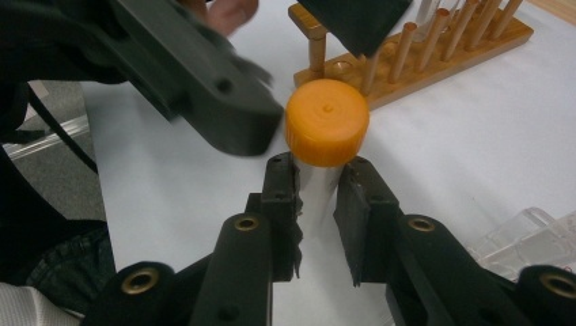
how about point 459,125, is it farther than 4.3 inches from the camera
A: No
B: Yes
Answer: B
From the camera, how far is point 491,200?
A: 8.7 inches
B: 17.2 inches
Answer: A
Where along the depth axis is point 67,129, counting from the camera?
A: 69.2 inches
B: 46.8 inches
Answer: B
checking depth order, point 492,207 or point 564,105 nearer the camera?
A: point 564,105
B: point 492,207
Answer: B
If I drew a straight line from point 491,200 to point 337,234, how long would it be?
A: 2.4 inches
B: 4.7 inches
Answer: B
How far off is point 141,237 from whoever took this picture?
A: 5.4 inches
B: 3.2 inches
C: 8.9 inches
Answer: C
Distance between point 141,237 and point 459,125 please
A: 19.3 inches
B: 11.1 inches
C: 6.4 inches
Answer: B
